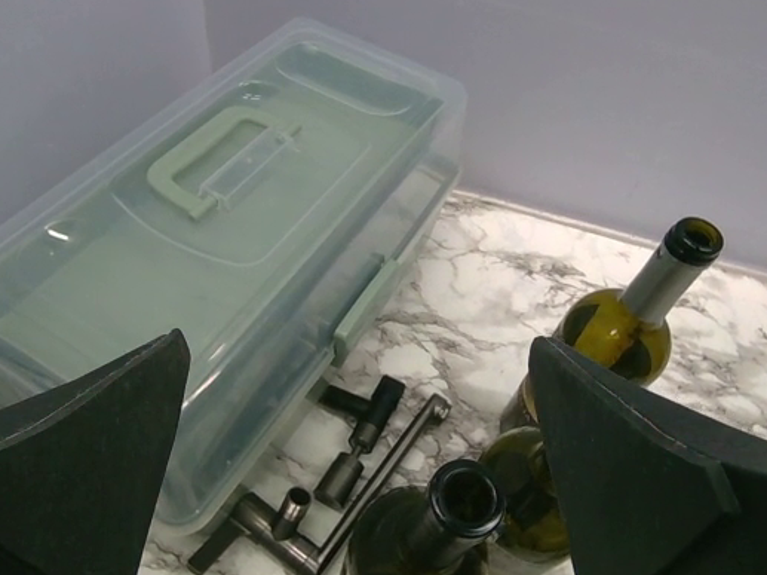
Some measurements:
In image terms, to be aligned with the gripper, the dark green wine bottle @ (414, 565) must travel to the left.
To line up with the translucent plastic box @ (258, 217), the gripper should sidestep left.
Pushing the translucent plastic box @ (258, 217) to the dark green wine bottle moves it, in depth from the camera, closer
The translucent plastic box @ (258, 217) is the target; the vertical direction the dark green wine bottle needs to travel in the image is up.
